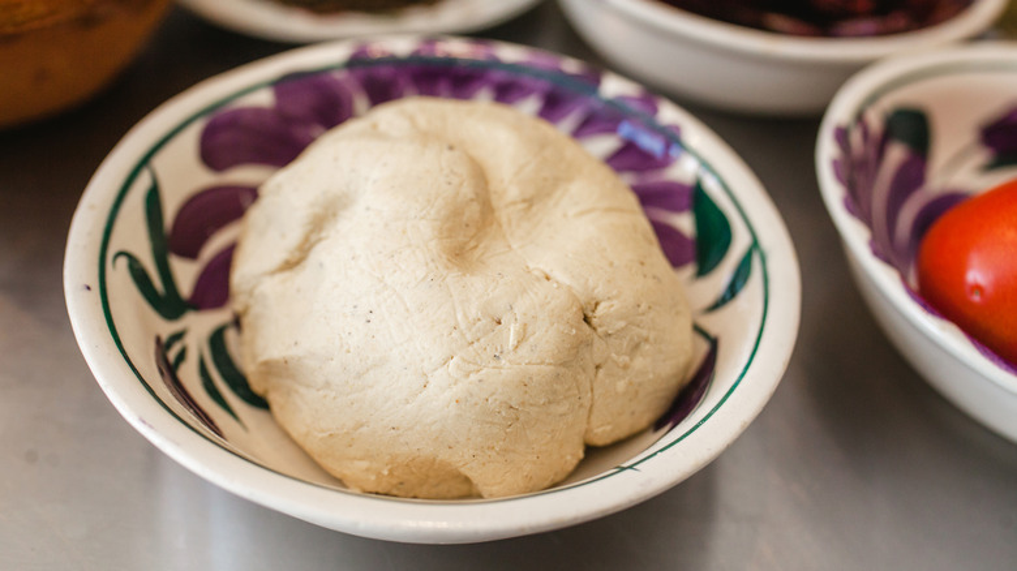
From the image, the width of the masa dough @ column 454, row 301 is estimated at 12.5 cm.
